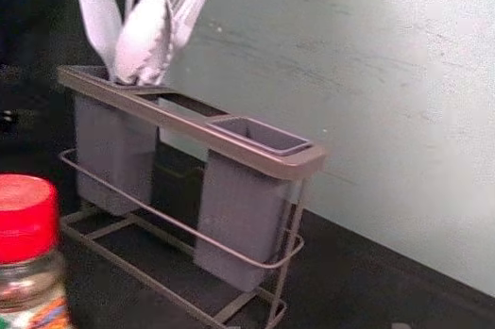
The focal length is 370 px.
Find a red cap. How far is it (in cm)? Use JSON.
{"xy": [23, 206], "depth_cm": 13.4}
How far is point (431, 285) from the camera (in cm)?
44.7
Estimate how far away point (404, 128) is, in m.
0.746
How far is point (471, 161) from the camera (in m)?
0.705
